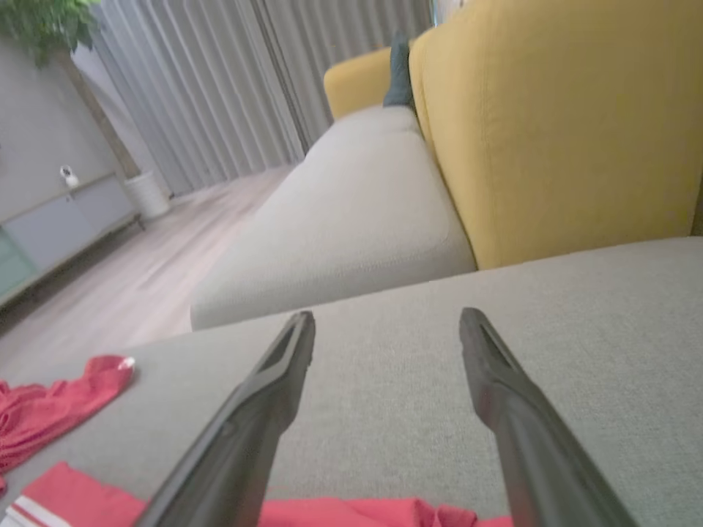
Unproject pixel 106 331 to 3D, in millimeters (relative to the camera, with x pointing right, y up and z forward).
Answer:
(-1039, -291, 1588)

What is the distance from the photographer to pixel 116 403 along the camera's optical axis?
42.0cm

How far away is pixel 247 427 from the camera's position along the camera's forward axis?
0.233 feet

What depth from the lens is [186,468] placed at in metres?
0.061

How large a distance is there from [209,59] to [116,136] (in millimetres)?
1076

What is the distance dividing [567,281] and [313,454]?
30.5 cm

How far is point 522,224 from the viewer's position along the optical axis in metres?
0.502

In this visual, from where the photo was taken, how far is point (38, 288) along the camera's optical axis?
2.597 meters

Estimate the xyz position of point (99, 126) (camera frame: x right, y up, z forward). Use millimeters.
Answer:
(-2072, 1126, 3187)

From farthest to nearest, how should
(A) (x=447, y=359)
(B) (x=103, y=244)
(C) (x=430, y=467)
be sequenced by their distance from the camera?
(B) (x=103, y=244)
(A) (x=447, y=359)
(C) (x=430, y=467)

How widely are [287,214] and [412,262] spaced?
39.6 centimetres

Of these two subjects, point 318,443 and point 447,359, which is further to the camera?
point 447,359

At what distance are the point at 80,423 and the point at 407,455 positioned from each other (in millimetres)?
384

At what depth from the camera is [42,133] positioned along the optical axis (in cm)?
286.0

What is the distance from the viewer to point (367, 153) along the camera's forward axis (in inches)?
50.75

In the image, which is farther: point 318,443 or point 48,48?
point 48,48

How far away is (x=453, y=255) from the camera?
0.624m
